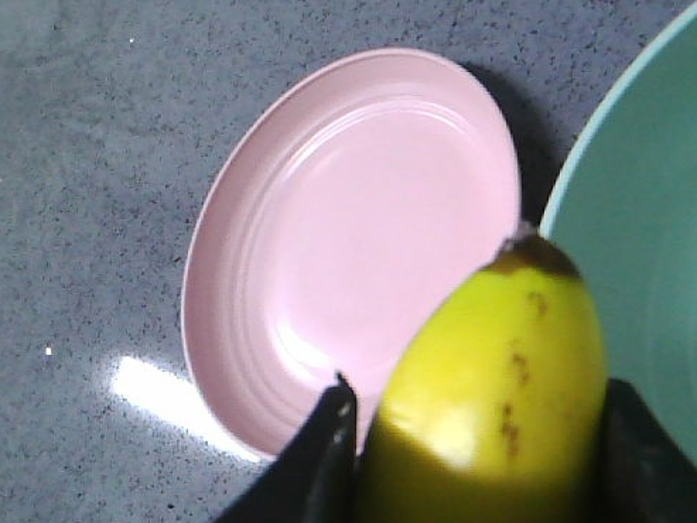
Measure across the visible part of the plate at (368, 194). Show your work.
Real size ≈ 19.6 cm
Edges: (211, 410), (463, 69)
Size in the image = √((463 - 211)² + (410 - 69)²) = 424 px
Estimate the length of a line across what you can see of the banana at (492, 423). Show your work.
Real size ≈ 3.0 cm
Edges: (380, 405), (595, 440)
Size in the image = √((595 - 380)² + (440 - 405)²) = 218 px
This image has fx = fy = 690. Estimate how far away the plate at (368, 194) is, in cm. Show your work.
Depth = focal length · real size / size in the image = 690 · 19.6 / 424 = 31.9 cm
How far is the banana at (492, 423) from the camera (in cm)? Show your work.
Depth = focal length · real size / size in the image = 690 · 3.0 / 218 = 9.5 cm
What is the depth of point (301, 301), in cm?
35.1
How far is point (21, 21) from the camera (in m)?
0.699
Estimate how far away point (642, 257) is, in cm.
20.5
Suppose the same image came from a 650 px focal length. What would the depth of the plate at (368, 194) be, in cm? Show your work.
Depth = focal length · real size / size in the image = 650 · 19.6 / 424 = 30.0 cm
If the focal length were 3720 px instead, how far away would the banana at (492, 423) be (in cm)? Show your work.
Depth = focal length · real size / size in the image = 3720 · 3.0 / 218 = 51.2 cm
